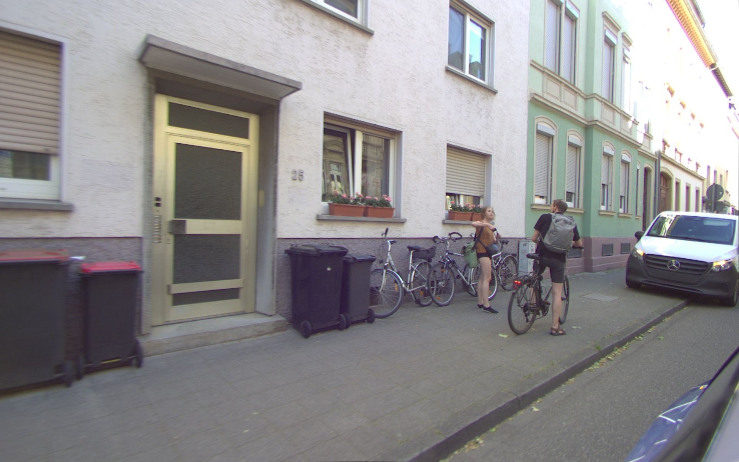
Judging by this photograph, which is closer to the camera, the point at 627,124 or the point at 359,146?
the point at 359,146

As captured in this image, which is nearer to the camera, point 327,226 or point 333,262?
point 333,262

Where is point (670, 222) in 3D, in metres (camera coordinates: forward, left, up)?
(9.88, -7.91, 0.10)

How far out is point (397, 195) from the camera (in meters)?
6.50

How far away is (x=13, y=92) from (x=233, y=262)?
256 cm

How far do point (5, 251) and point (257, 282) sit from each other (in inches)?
98.3

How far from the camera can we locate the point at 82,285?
3.35m

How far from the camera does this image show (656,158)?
16705 millimetres

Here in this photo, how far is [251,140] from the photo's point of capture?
192 inches

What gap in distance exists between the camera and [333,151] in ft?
30.7

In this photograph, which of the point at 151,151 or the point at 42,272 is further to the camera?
the point at 151,151

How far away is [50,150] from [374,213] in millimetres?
3912

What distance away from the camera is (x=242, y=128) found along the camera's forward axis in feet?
15.8

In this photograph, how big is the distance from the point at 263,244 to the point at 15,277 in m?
2.47

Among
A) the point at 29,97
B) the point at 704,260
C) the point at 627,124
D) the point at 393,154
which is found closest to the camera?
the point at 29,97

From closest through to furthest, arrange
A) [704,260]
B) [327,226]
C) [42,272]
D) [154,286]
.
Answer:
[42,272], [154,286], [327,226], [704,260]

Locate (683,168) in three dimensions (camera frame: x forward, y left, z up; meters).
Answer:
(20.17, -16.83, 2.96)

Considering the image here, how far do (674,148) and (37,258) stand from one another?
947 inches

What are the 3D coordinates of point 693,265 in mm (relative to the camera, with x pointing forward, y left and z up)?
(7809, -6713, -767)

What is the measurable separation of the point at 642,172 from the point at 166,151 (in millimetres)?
17465

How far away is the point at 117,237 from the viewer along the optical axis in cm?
375

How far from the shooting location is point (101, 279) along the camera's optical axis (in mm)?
3263

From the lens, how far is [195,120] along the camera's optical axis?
4461mm
